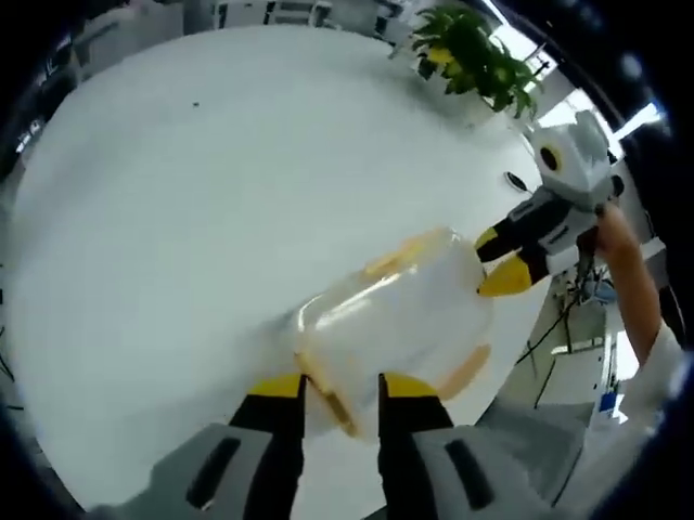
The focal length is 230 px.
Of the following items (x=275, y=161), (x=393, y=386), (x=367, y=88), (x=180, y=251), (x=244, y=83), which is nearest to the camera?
(x=393, y=386)

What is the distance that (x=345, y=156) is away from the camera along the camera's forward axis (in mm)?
274

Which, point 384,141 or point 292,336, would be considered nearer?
point 292,336

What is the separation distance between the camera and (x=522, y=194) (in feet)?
1.633

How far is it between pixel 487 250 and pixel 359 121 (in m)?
0.274

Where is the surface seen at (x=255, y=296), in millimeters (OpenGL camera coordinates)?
(-76, -23, -187)

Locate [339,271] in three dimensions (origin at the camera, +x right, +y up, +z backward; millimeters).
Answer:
(-3, -2, -222)

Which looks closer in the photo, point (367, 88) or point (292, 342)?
point (292, 342)

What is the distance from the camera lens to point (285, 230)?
8.48 inches

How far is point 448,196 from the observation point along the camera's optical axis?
326 millimetres

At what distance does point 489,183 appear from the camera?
1.351 ft

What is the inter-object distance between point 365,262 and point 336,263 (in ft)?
0.106

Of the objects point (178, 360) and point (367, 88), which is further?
point (367, 88)

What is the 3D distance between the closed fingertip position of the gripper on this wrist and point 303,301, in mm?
86

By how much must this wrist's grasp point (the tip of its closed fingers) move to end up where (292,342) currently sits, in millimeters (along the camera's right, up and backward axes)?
(-41, -13, -62)

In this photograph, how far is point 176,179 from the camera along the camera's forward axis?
18.8cm

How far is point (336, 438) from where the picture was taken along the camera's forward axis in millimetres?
169

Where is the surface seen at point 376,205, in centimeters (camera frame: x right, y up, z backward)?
(4.1, 7.6, -26.4)

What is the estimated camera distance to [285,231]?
215 millimetres

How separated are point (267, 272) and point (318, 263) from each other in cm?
4.9

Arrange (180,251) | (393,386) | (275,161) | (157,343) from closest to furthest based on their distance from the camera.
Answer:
(393,386) < (157,343) < (180,251) < (275,161)

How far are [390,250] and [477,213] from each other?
0.221 metres

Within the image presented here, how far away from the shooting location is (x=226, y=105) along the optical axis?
0.788ft

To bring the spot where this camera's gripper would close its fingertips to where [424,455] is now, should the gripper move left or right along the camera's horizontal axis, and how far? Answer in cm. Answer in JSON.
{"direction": "right", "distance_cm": 2.6}

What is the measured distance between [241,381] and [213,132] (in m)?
0.288

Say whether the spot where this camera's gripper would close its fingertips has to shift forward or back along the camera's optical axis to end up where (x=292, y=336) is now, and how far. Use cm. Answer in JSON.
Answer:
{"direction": "forward", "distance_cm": 6.4}
